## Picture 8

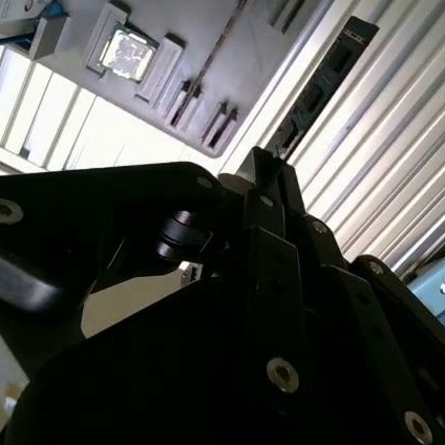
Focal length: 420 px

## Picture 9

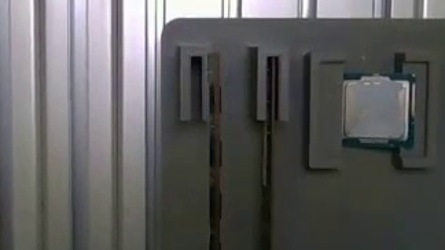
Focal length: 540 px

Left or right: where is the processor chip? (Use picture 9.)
Right
